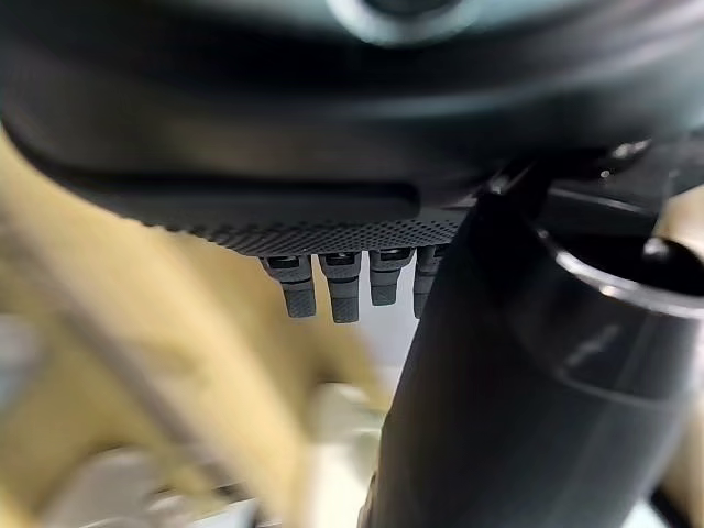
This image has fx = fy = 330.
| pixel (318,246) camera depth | 9.0cm. |
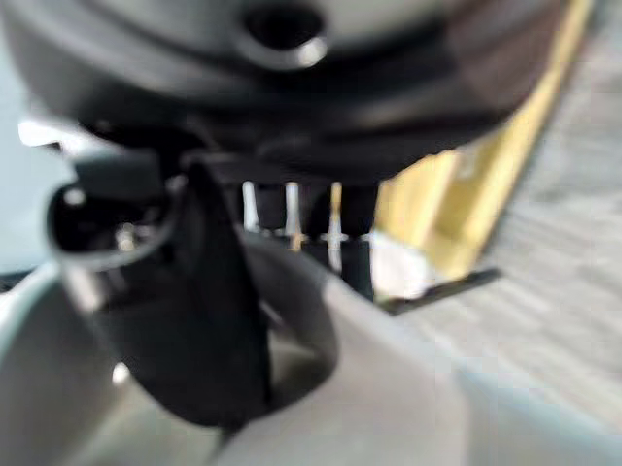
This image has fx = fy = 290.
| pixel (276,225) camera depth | 13.8cm. |
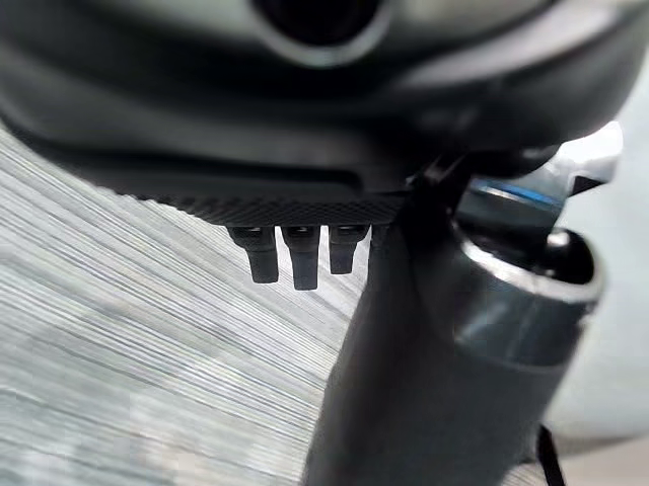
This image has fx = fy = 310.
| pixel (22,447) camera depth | 16.8cm. |
